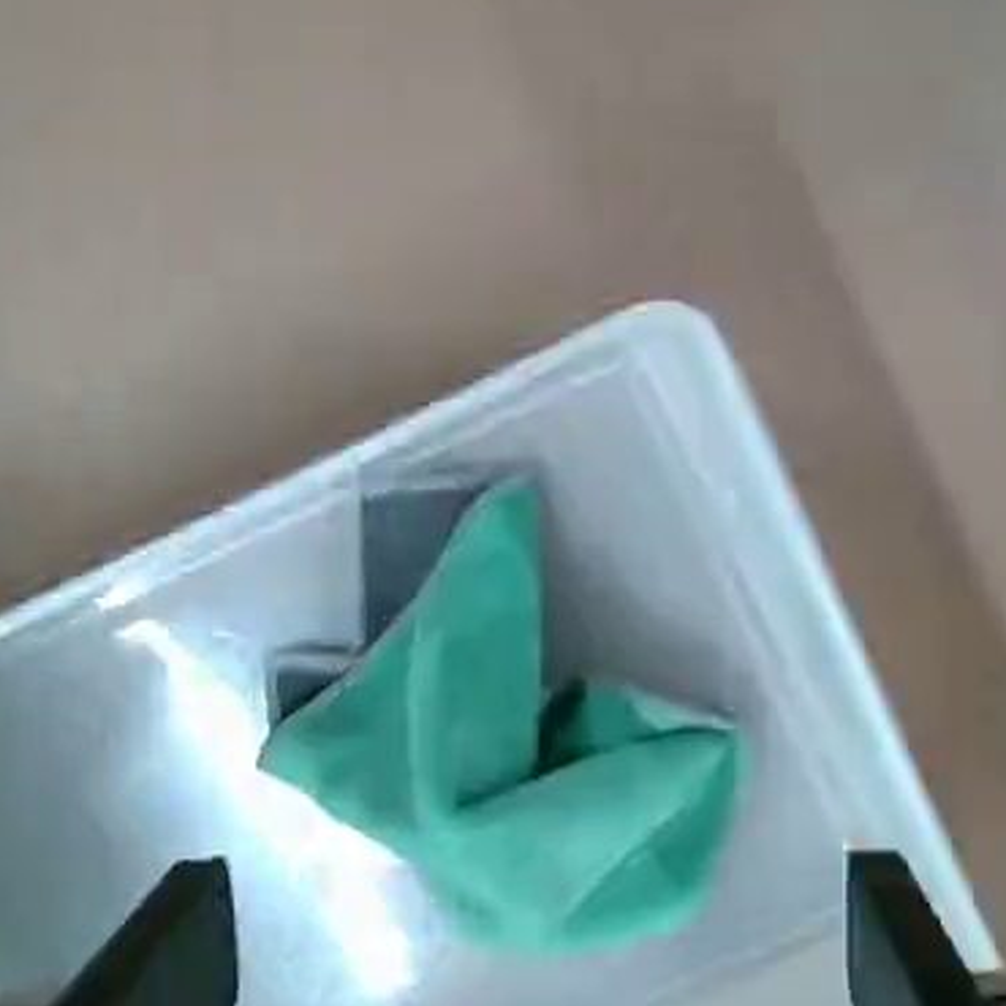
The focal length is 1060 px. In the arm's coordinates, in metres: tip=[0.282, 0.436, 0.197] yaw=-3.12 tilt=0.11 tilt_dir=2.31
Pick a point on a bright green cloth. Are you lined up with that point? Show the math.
Bright green cloth: pixel (564, 822)
Going straight down, the gripper lands at: (541, 582)
Gap right in the image ~ 0.005 m
Gap up in the image ~ -0.067 m
Image right, in the arm's axes = (cos(yaw), sin(yaw)) = (cos(-3.12), sin(-3.12)) = (-1.000, -0.022)
Image up, in the arm's axes = (-sin(yaw), cos(yaw)) = (0.022, -1.000)
Move = gap right * image right + gap up * image up = 0.005 * (-1.000, -0.022) + (-0.067) * (0.022, -1.000) = (-0.006, 0.067) m
Goal = tip + move = (0.282, 0.436) + (-0.006, 0.067) = (0.276, 0.503) m
Length of the move = sqrt((-0.006)**2 + 0.067**2) = 0.067 m
Lined up (within 0.02 m)? 0.067 >= 0.02, so no
